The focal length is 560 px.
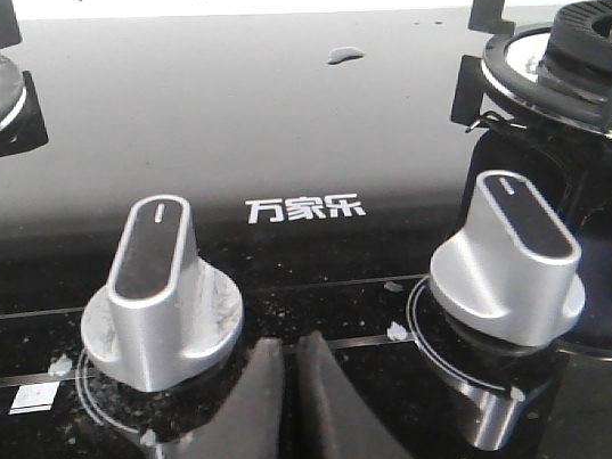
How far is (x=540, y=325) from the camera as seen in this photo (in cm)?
14.7

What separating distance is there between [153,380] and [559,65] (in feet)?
0.990

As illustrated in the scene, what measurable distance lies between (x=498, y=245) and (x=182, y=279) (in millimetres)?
84

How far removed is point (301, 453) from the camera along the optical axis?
95mm

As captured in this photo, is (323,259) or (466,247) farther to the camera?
(323,259)

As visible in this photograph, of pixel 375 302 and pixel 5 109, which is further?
pixel 5 109

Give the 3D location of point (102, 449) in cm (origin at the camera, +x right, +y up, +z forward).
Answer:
(-5.2, -5.6, 14.4)

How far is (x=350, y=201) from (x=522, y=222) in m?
0.099

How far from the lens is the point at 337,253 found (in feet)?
0.692

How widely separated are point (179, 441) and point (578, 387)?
112 millimetres

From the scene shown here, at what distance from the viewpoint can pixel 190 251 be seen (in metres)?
0.151

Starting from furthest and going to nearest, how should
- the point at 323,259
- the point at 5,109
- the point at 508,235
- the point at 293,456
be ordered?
the point at 5,109, the point at 323,259, the point at 508,235, the point at 293,456

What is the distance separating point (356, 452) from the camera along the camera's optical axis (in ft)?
0.250

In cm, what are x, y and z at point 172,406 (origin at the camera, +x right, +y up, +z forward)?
(-3.7, -4.8, 15.5)

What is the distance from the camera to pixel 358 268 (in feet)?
0.671

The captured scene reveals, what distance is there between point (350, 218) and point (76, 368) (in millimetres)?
117

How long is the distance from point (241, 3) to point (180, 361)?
47.2 cm

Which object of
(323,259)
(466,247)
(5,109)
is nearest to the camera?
(466,247)

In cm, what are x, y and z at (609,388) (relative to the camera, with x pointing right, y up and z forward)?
(8.6, -4.5, 16.3)

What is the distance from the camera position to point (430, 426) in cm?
15.2

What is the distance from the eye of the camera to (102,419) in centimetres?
15.1

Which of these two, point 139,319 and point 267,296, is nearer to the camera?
point 139,319

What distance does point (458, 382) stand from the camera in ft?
0.538
